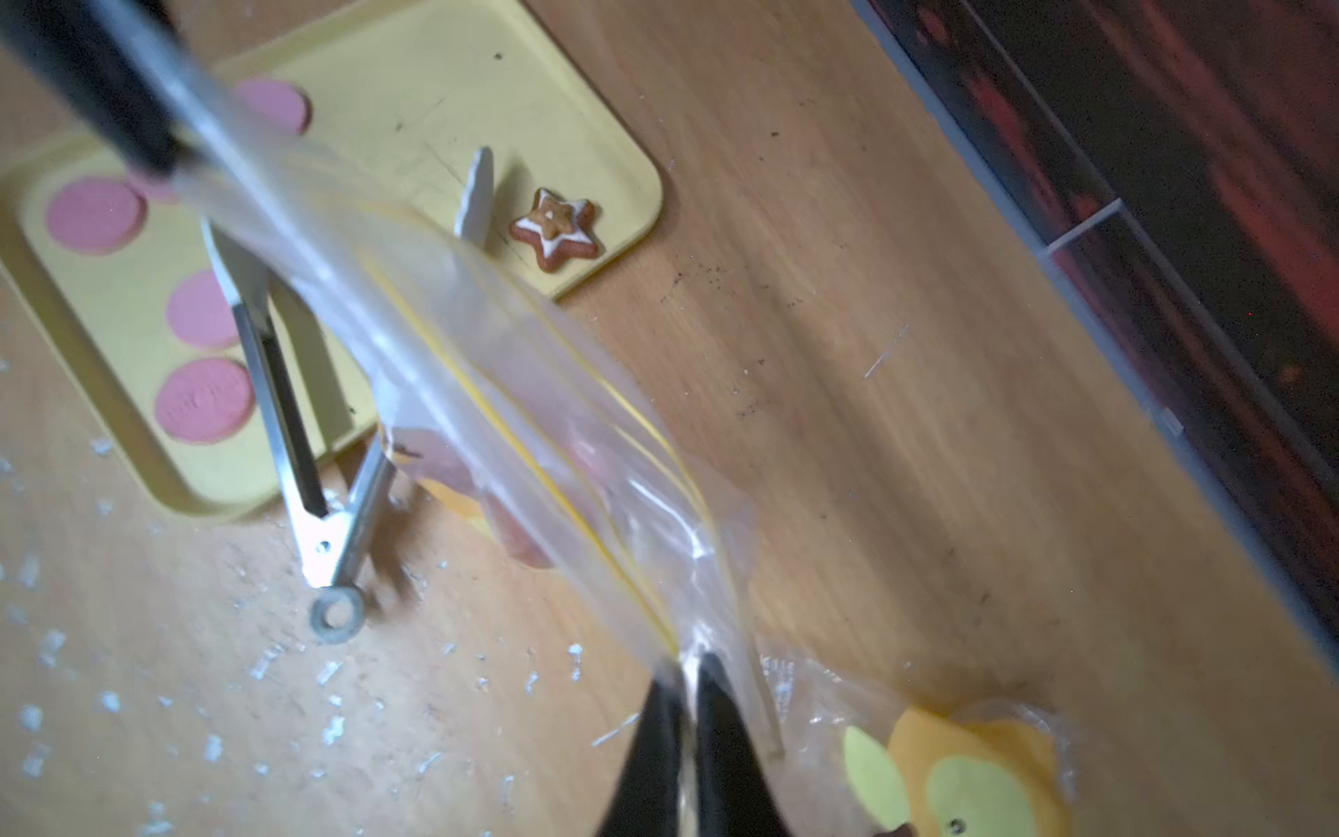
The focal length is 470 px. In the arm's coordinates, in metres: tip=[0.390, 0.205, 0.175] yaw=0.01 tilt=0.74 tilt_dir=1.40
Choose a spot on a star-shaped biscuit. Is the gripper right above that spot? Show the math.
Star-shaped biscuit: pixel (555, 224)
Where the gripper would land: (631, 601)
Gap right in the picture ≈ -0.052 m
Gap up in the picture ≈ 0.195 m
Picture right, in the arm's axes = (cos(yaw), sin(yaw)) = (cos(0.01), sin(0.01)) = (1.000, 0.010)
Picture up, in the arm's axes = (-sin(yaw), cos(yaw)) = (-0.010, 1.000)
Move = gap right × picture right + gap up × picture up = -0.052 × (1.000, 0.010) + 0.195 × (-0.010, 1.000) = (-0.054, 0.194) m
Goal = tip + move = (0.390, 0.205) + (-0.054, 0.194) = (0.336, 0.399) m
Distance to move = √((-0.054)² + 0.194²) = 0.201 m
Lined up (within 0.02 m)? 0.201 ≥ 0.02, so no
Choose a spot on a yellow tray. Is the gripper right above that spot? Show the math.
Yellow tray: pixel (429, 79)
Where the gripper would land: (631, 601)
Gap right in the picture ≈ -0.140 m
Gap up in the picture ≈ 0.294 m
Picture right, in the arm's axes = (cos(yaw), sin(yaw)) = (cos(0.01), sin(0.01)) = (1.000, 0.010)
Picture up, in the arm's axes = (-sin(yaw), cos(yaw)) = (-0.010, 1.000)
Move = gap right × picture right + gap up × picture up = -0.140 × (1.000, 0.010) + 0.294 × (-0.010, 1.000) = (-0.143, 0.293) m
Goal = tip + move = (0.390, 0.205) + (-0.143, 0.293) = (0.247, 0.498) m
Distance to move = √((-0.143)² + 0.293²) = 0.326 m
Lined up (within 0.02 m)? 0.326 ≥ 0.02, so no
